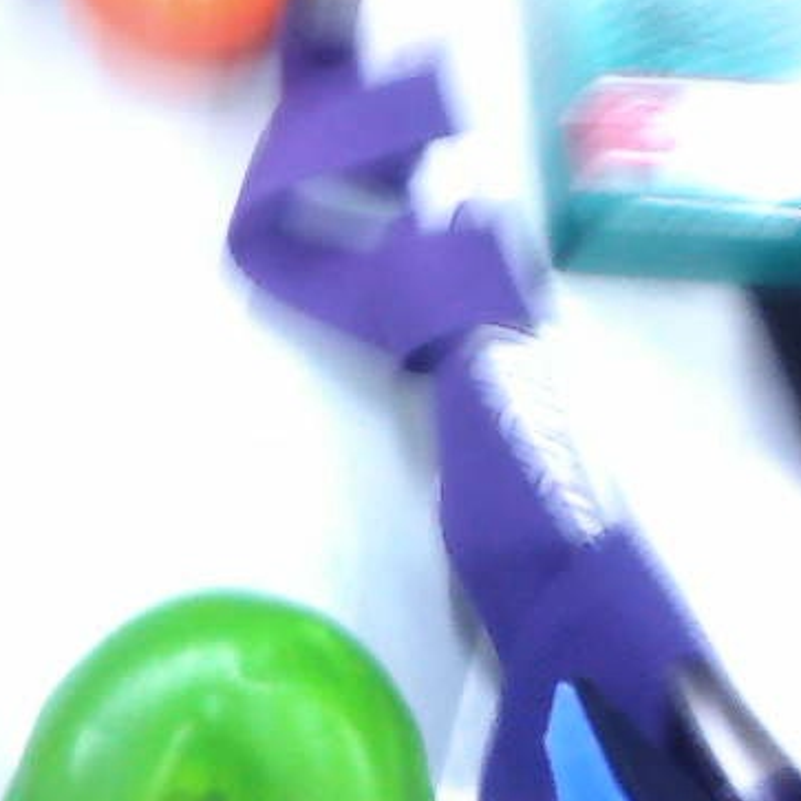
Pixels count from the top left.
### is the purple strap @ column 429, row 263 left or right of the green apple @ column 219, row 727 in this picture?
Right.

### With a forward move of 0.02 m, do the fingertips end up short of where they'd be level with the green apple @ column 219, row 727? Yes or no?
Yes.

